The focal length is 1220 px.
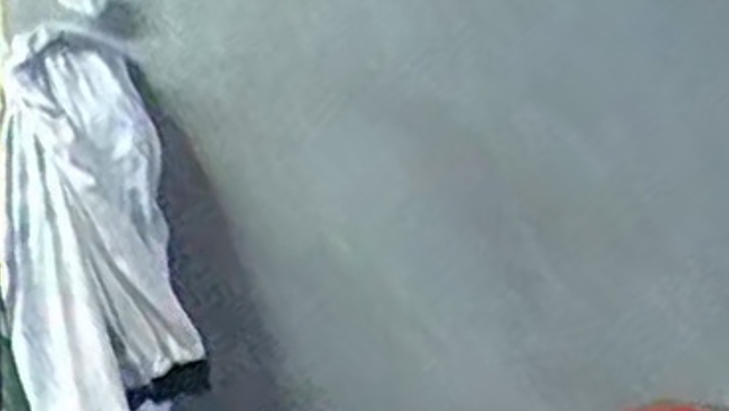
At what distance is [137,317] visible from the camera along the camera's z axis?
1395mm

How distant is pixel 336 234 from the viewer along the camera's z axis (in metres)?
1.54

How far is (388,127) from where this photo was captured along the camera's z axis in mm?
1448

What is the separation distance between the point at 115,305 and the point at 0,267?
0.487ft

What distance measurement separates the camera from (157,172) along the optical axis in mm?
1462

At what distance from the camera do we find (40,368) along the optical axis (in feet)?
4.59

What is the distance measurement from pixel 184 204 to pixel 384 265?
0.27 m

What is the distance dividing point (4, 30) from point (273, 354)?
524 mm

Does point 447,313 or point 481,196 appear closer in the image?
point 481,196

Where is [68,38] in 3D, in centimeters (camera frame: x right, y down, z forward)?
(-35.9, -20.3, 146.7)

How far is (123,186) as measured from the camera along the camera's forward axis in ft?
4.66

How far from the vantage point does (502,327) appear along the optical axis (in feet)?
5.29

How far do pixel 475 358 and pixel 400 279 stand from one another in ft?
0.58

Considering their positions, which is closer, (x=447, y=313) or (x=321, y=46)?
(x=321, y=46)

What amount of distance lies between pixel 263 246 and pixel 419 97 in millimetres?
294

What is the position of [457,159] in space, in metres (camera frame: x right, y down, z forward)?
(0.106, -0.053, 1.432)

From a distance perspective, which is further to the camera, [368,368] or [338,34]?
[368,368]

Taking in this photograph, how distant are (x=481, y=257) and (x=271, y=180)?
27.7 cm

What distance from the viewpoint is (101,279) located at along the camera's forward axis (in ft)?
4.54

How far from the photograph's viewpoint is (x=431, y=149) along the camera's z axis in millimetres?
1440

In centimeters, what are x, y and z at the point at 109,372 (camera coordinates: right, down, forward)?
(-28.8, 18.9, 136.2)
